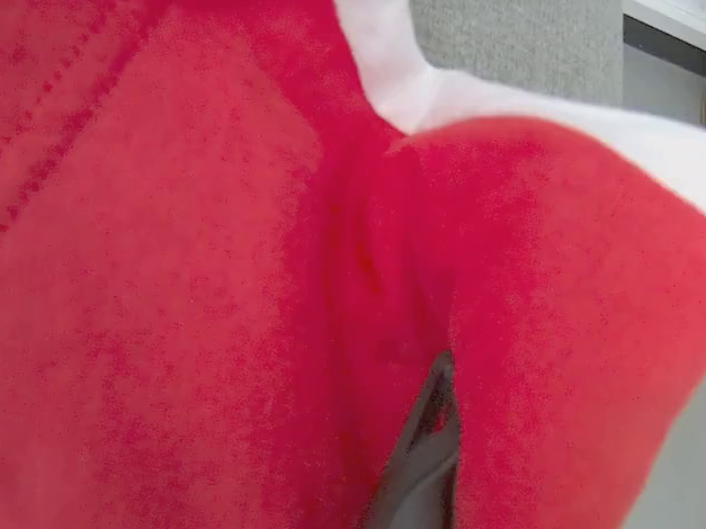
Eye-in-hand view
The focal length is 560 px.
the spot at pixel (552,32) depth from viewpoint: 17.3 cm
the spot at pixel (255,109) distance to camera: 11.0 cm
depth order the spot at pixel (602,83) vs the spot at pixel (241,160) - farther: the spot at pixel (602,83)
spatial distance the spot at pixel (241,160) to the spot at pixel (255,109): 1.0 cm
